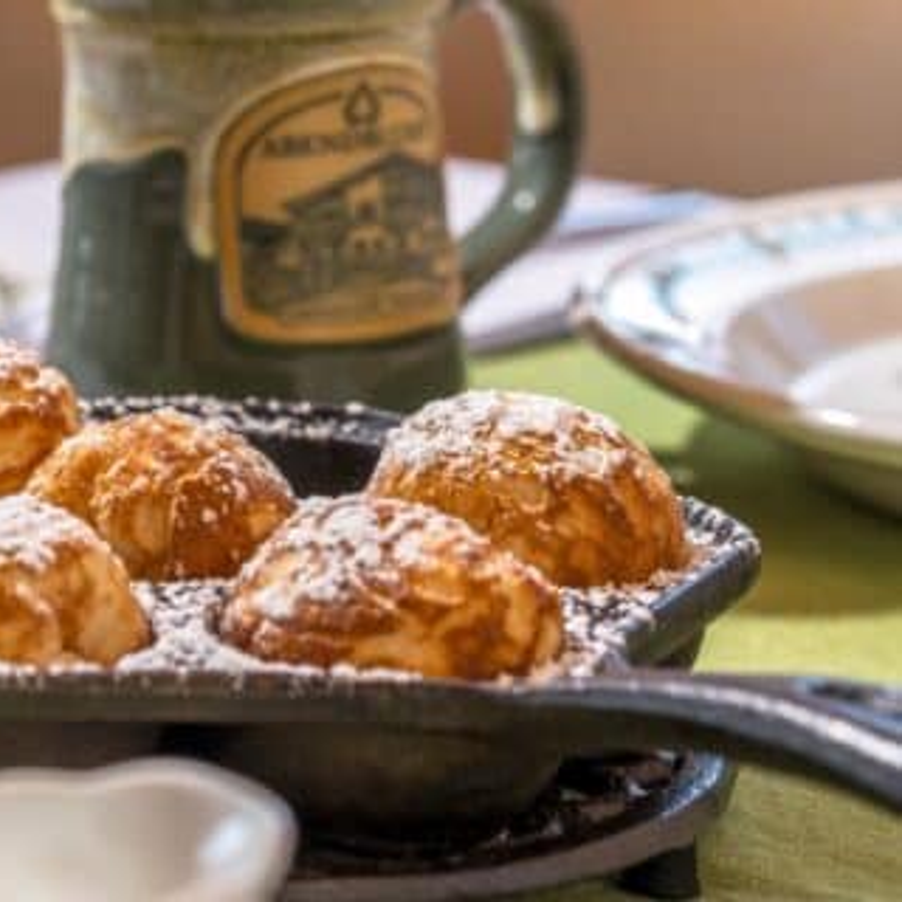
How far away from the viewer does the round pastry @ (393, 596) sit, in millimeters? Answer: 623 millimeters
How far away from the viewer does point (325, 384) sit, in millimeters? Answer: 856 millimeters
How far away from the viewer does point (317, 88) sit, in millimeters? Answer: 845 millimeters
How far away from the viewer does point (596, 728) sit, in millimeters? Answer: 607 millimeters
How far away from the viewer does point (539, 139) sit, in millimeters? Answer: 952 millimeters
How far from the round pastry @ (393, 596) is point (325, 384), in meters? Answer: 0.236 meters
